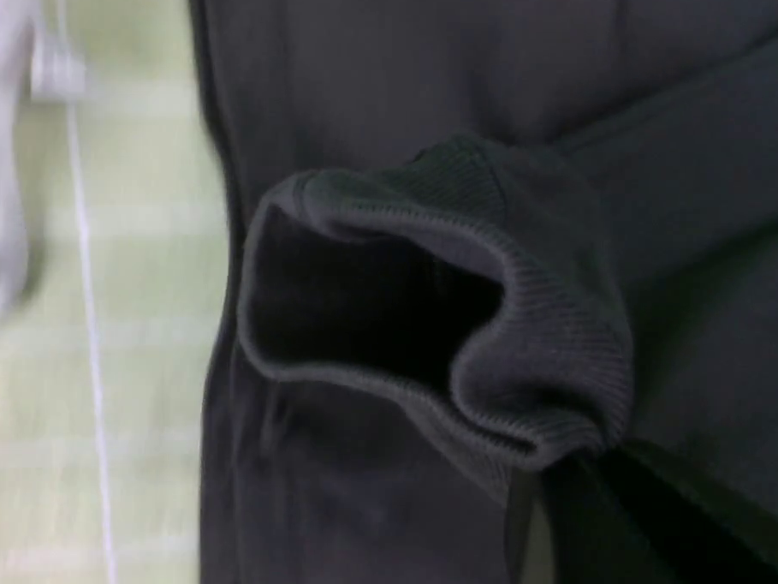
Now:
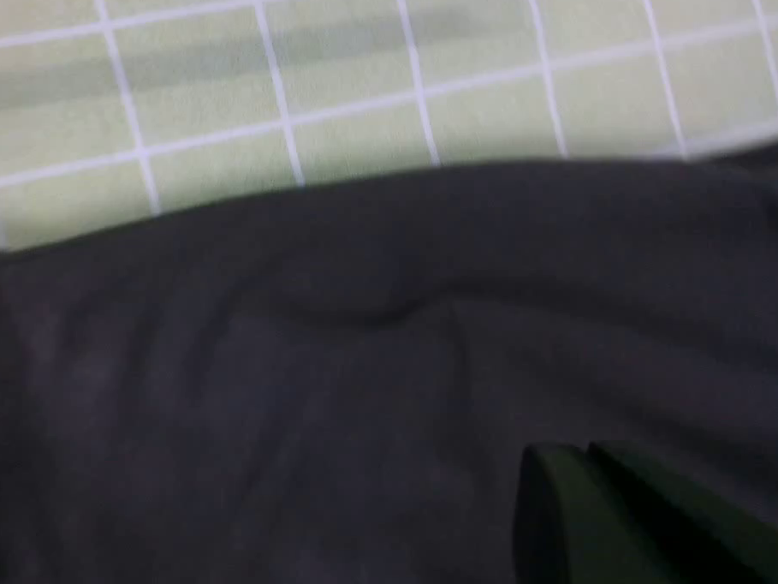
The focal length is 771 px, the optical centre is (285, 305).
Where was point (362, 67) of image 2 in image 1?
out of view
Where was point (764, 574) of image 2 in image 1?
on the gripper
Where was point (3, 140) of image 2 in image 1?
out of view
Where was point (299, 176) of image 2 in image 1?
out of view
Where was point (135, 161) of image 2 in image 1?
out of view
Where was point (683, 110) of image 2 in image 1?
out of view
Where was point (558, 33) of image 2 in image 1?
out of view
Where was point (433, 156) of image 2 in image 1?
out of view
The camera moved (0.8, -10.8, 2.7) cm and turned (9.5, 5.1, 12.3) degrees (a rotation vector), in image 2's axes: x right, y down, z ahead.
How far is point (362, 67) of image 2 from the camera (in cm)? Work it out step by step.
Match in image 1: out of view, so can't triangulate
Estimated depth ≈ 23.2 cm
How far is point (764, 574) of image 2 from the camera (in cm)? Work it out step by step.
Match in image 1: it moves with the camera, so can't triangulate
Estimated depth ≈ 7.6 cm
